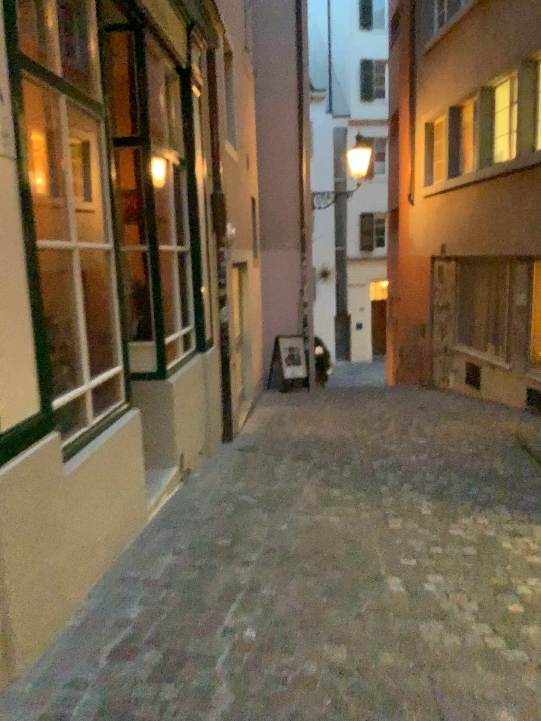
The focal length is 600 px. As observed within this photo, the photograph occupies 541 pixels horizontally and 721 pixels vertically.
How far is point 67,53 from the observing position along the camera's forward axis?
3.43m

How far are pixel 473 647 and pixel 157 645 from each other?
128 cm

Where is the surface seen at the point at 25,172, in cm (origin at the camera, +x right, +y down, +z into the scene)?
(-100, -74, 247)

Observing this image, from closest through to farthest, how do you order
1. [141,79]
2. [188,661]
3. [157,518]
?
[188,661], [157,518], [141,79]

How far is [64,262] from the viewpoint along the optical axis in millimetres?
3279

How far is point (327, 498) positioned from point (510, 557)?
143 centimetres

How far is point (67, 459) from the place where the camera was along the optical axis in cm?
274

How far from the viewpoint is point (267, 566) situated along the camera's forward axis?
128 inches

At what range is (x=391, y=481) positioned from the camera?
16.0 feet

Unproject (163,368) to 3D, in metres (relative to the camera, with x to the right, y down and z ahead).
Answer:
(-0.86, 0.13, 4.89)

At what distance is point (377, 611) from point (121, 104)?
136 inches

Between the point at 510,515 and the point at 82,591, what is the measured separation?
2.83 metres

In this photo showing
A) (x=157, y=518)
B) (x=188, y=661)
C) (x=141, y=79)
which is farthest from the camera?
(x=141, y=79)

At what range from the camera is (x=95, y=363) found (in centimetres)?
367

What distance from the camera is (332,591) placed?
2.95 meters

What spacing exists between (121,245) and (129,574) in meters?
2.21

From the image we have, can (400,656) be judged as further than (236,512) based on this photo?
No

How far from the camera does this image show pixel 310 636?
8.29ft

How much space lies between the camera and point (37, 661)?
89.9 inches

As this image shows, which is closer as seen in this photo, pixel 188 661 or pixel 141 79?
pixel 188 661

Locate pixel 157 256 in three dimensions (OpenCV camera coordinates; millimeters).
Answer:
(-866, -748, 4691)

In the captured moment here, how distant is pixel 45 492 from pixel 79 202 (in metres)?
1.83
